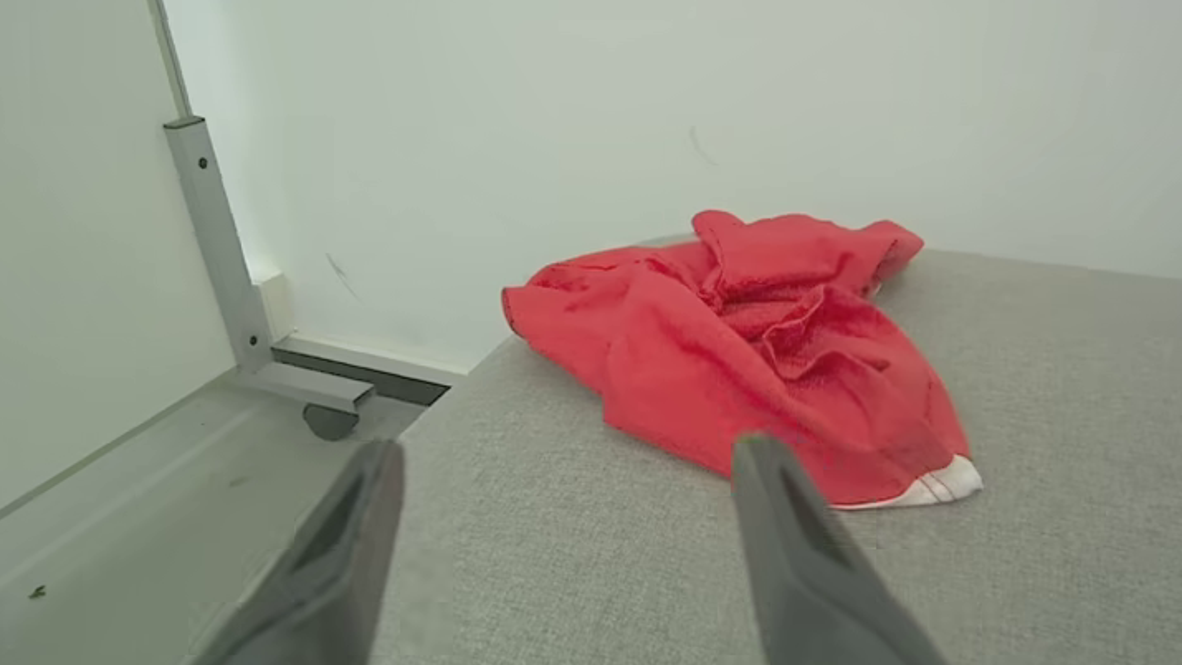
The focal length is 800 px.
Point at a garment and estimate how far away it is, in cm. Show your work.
Pixel: (757, 346)
Opposite edges: (532, 350), (932, 366)
Span in pixels = sqrt((932 - 532)**2 + (366 - 350)**2) = 400 px
True span ~ 18.7 cm
Distance = focal length * true span / span in pixels = 800 * 18.7 / 400 = 37.4 cm
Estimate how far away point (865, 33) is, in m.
0.641
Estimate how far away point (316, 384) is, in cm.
99.7
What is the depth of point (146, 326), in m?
0.906
